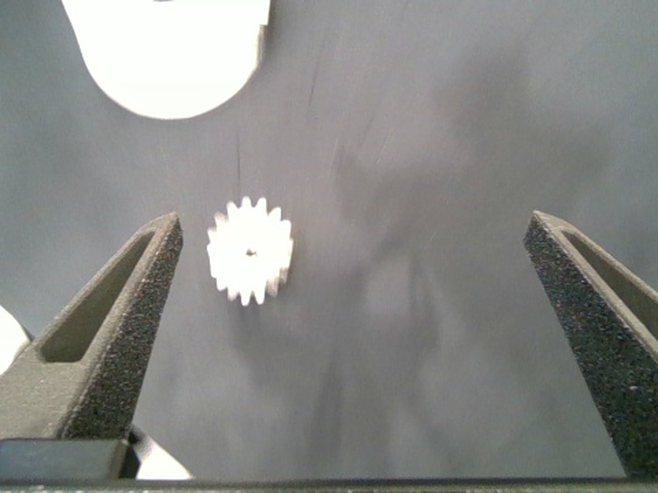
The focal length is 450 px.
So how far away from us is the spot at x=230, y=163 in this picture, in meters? 0.293 meters from the camera.
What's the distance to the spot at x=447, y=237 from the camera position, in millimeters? It's about 292 millimeters away.
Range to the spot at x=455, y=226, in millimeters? Its depth is about 292 millimeters.
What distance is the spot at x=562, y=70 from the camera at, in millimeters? Looks like 292 millimeters.
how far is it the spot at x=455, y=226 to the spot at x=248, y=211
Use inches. I get 5.3 inches.
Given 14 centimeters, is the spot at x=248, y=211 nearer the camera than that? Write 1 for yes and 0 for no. 0
